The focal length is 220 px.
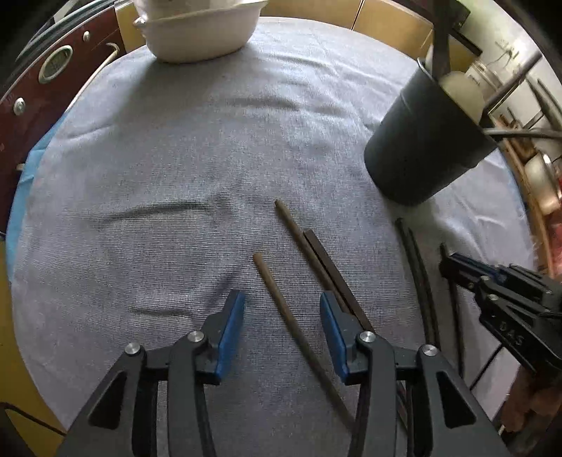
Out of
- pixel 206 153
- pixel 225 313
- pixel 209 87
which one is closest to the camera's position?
pixel 225 313

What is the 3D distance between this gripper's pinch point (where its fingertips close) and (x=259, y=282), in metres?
0.016

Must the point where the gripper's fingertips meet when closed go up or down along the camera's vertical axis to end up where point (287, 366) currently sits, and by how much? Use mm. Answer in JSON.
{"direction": "down", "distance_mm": 44}

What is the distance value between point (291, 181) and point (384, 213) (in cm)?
7.8

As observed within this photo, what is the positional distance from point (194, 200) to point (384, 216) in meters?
0.144

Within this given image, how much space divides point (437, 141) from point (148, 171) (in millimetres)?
206

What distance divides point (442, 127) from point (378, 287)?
11.6 centimetres

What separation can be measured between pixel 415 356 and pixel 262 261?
102mm

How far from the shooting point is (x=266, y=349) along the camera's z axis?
0.122 m

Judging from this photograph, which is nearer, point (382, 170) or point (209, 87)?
point (382, 170)

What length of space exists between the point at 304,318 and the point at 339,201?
0.087m

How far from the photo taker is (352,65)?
0.738 ft

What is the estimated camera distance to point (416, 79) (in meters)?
0.087

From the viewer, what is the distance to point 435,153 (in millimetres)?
103

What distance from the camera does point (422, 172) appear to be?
12.3 centimetres

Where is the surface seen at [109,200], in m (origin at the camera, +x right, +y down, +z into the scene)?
(-0.137, -0.033, 0.131)

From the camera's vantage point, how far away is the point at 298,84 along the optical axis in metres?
0.189

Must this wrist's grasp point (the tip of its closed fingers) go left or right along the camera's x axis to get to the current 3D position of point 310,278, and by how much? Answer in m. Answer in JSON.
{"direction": "right", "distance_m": 0.019}

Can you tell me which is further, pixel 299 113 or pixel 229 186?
pixel 299 113

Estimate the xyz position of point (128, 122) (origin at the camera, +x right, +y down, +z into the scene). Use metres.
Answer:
(-0.153, -0.120, 0.152)

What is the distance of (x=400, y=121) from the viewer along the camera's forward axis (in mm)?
115

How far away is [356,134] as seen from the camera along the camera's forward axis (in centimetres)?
17.7

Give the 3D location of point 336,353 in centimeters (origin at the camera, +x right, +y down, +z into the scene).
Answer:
(2.3, 4.7, 7.9)

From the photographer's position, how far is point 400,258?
5.87 inches

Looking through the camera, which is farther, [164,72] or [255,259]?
[164,72]

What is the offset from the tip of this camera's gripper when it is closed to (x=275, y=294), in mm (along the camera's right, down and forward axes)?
(-3, -2, 0)

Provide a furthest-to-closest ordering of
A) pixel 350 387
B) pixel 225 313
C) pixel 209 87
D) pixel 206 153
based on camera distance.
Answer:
pixel 209 87 → pixel 206 153 → pixel 350 387 → pixel 225 313
